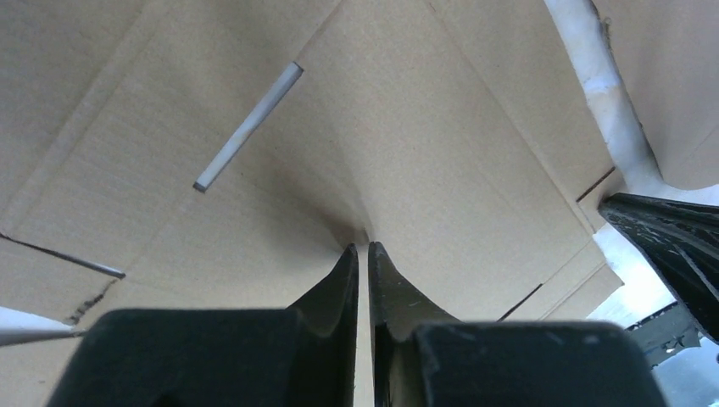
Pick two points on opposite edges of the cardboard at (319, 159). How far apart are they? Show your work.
Actual span ≈ 22.6 cm
Opposite edges: (41, 159), (608, 159)
Span in the image = 608 - 41 = 567 px
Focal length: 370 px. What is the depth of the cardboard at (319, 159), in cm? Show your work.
Distance from the camera = focal length · actual span / span in the image = 370 · 22.6 / 567 = 14.7 cm
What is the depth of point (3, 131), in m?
0.091
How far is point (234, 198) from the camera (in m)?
0.123
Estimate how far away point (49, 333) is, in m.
0.126
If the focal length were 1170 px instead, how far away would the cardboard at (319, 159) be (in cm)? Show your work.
Distance from the camera = focal length · actual span / span in the image = 1170 · 22.6 / 567 = 46.6 cm
